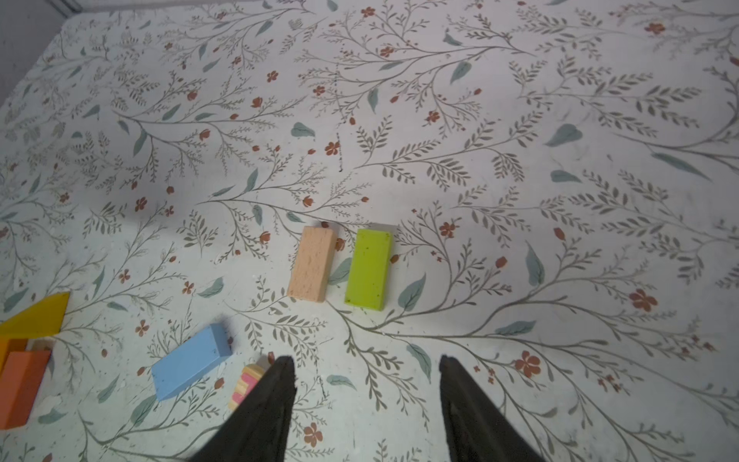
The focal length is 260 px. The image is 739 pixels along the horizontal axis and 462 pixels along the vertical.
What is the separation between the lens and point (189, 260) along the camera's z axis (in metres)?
0.264

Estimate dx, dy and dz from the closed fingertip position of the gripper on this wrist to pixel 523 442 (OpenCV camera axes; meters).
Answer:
(0.037, -0.004, -0.035)

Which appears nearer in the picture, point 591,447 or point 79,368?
point 591,447

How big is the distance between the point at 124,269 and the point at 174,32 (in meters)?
0.358

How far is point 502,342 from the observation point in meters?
0.189

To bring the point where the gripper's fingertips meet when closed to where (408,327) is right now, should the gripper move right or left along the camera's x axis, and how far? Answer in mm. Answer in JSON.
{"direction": "right", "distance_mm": 33}

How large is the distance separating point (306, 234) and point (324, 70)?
0.668 ft

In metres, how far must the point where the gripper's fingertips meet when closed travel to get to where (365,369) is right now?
0.119

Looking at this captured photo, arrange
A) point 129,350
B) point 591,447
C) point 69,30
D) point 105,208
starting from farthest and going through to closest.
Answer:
point 69,30
point 105,208
point 129,350
point 591,447

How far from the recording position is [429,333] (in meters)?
0.200

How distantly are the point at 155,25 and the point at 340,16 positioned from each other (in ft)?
1.079

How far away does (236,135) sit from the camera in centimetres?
30.9

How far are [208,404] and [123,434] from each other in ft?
0.266

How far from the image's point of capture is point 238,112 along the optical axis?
32.1cm

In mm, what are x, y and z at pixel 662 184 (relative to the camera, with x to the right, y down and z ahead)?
(232, -30, 202)

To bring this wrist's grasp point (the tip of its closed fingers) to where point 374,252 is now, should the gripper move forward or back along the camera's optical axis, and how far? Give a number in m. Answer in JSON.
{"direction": "forward", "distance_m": 0.119}

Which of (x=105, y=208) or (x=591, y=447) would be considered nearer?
(x=591, y=447)

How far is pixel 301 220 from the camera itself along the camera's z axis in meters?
0.254

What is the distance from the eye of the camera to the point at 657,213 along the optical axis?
19.6cm

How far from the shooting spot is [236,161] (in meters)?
0.296

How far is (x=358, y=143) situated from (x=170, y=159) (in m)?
0.238

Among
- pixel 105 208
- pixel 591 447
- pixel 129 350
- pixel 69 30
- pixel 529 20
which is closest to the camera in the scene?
pixel 591 447

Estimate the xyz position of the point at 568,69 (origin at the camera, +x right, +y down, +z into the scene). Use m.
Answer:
(0.196, -0.142, 0.252)

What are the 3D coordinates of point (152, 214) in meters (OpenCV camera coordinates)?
(-0.246, -0.011, 0.295)

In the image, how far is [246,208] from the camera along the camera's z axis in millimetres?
271

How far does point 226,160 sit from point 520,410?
350 mm

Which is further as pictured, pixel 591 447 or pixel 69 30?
pixel 69 30
